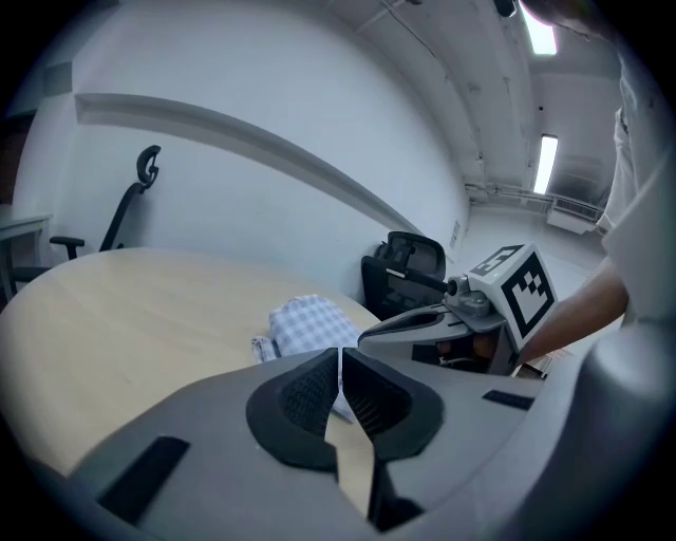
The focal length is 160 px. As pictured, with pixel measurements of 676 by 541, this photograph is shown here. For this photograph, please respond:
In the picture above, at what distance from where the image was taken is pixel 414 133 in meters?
1.408

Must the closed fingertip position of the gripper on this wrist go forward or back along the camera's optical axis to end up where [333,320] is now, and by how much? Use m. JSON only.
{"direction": "forward", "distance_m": 0.178}

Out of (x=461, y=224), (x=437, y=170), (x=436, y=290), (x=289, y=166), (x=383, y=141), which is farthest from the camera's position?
(x=461, y=224)

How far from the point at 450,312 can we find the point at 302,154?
4.031 ft

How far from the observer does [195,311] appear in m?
0.252

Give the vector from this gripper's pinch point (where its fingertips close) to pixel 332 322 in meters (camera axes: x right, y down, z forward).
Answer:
(-0.020, 0.042, 0.172)

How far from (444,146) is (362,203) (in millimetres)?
1937

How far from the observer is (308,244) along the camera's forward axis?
50.12 inches

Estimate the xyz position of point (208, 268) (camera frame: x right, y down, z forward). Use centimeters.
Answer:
(-45.3, -0.5, 46.6)

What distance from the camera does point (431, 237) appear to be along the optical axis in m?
2.203

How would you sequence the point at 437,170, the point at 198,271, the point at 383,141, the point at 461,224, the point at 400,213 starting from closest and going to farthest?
the point at 198,271 → the point at 383,141 → the point at 400,213 → the point at 437,170 → the point at 461,224

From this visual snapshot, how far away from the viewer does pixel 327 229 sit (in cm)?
133.7

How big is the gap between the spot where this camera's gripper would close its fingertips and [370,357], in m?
0.024

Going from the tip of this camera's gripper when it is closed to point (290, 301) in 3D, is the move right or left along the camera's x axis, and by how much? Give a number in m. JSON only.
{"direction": "left", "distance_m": 0.096}

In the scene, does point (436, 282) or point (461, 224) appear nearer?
point (436, 282)

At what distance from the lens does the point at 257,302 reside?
0.384 meters

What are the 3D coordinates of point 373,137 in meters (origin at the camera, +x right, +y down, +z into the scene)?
(0.299, -1.158, 1.144)

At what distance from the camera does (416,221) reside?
184.0cm

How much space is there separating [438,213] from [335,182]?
72.51 inches

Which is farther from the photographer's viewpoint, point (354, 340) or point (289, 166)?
point (289, 166)

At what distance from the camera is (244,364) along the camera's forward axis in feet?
0.644

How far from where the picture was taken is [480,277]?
0.121 m

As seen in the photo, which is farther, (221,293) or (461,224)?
(461,224)

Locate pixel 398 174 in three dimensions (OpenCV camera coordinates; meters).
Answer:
(0.611, -0.980, 1.441)

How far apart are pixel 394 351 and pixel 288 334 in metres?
0.162

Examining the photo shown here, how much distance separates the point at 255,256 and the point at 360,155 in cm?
113.9

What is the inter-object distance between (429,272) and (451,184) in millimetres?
2674
